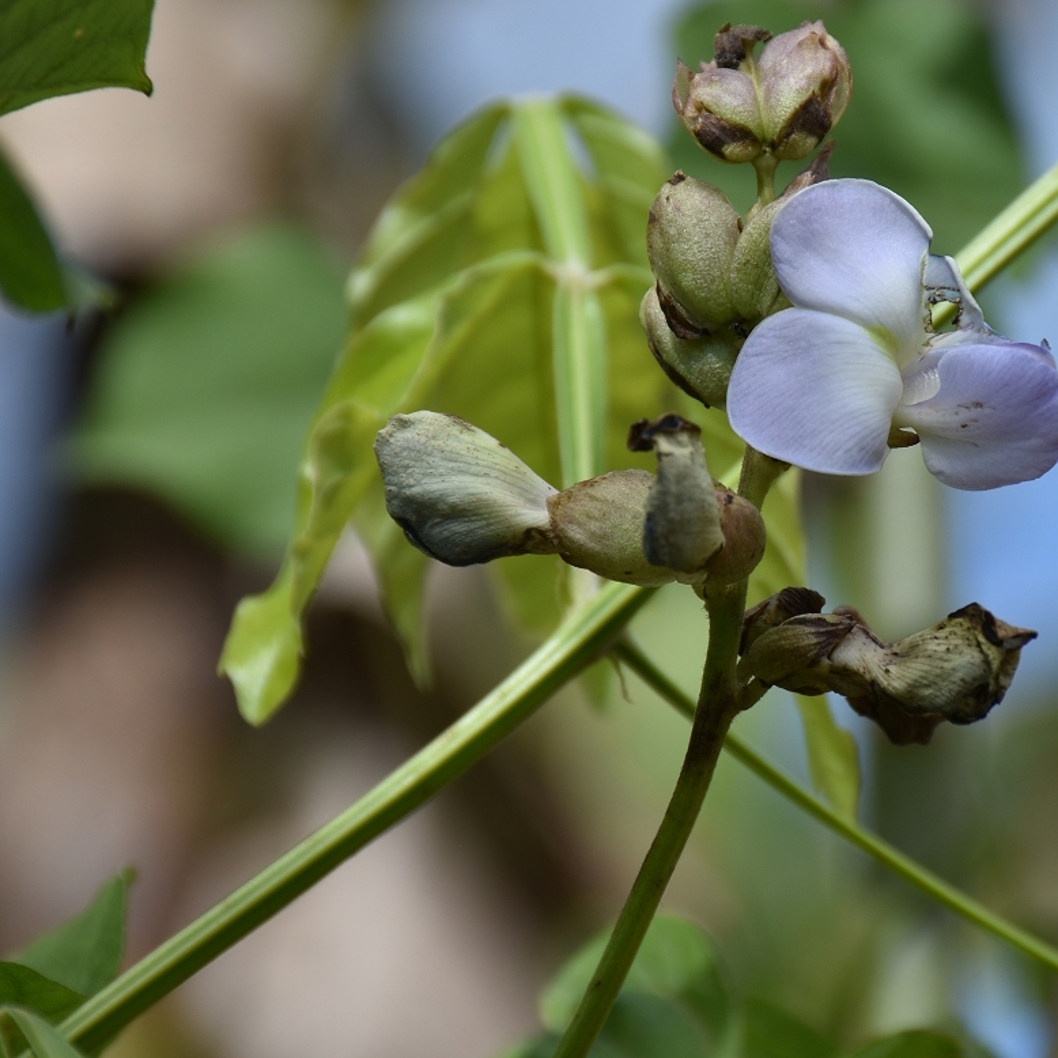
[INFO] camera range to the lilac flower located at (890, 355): 14 cm
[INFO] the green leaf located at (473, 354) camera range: 19 cm
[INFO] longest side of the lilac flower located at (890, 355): 2 cm
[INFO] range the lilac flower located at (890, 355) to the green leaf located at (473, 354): 6 cm
